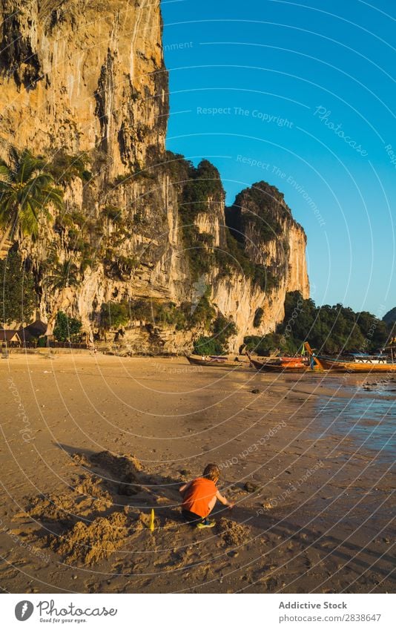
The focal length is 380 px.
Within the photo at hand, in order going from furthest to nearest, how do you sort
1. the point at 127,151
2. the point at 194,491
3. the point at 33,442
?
the point at 127,151, the point at 33,442, the point at 194,491

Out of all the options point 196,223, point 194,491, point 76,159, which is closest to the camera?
point 194,491

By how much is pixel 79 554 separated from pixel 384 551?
3.20m

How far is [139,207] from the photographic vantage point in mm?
50719

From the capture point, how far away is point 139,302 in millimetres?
49781

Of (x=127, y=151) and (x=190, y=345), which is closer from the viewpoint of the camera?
(x=127, y=151)

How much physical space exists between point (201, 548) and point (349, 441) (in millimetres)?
6625

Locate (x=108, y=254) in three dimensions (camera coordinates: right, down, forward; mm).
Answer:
(-10595, -7122, 44938)

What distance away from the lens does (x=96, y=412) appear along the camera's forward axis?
10.1m

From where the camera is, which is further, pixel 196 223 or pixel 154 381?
pixel 196 223

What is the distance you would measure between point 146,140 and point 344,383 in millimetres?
43736

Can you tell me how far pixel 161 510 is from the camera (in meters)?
4.98

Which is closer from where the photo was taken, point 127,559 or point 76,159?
point 127,559

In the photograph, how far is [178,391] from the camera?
17250mm

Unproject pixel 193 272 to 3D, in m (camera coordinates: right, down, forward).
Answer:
(-0.84, -7.38, 66.19)

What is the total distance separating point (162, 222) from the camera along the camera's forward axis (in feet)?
177

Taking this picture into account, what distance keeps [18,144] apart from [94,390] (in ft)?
101

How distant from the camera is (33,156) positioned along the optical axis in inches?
1378

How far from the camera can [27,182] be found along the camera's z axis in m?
27.1

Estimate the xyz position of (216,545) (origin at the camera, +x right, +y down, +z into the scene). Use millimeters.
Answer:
(197, 2503, 4113)

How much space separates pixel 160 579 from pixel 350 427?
30.7 feet

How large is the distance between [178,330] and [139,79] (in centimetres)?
3591

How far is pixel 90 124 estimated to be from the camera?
45.2 m
